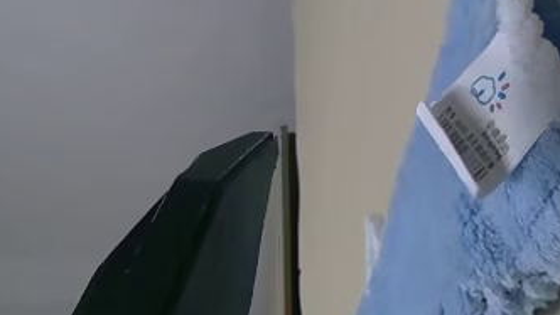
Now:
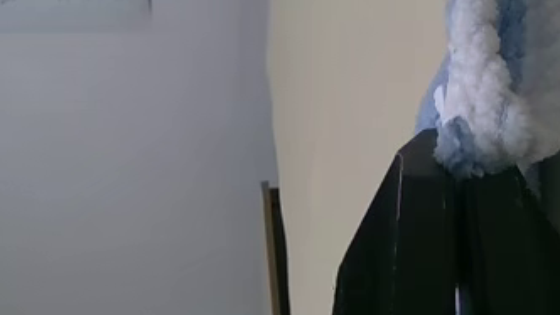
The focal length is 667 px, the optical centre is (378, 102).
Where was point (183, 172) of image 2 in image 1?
[206, 111]
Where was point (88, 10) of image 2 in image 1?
out of view
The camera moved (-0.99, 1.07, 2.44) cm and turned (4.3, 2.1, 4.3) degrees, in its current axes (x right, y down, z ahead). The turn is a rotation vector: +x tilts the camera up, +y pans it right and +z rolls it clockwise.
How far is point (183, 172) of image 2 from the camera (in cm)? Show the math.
Same point in image 1: (206, 111)
Lens distortion: small
With the camera's turn undone = (206, 111) rotated by (-4.3, -2.1, -4.3) degrees = (182, 176)
Shift in y = 176 - 172 = 4 px, too small to triangulate
Depth by eye: about 161.9 cm
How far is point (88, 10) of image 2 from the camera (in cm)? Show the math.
Same point in image 1: out of view, so can't triangulate
Depth by eye: about 132.4 cm
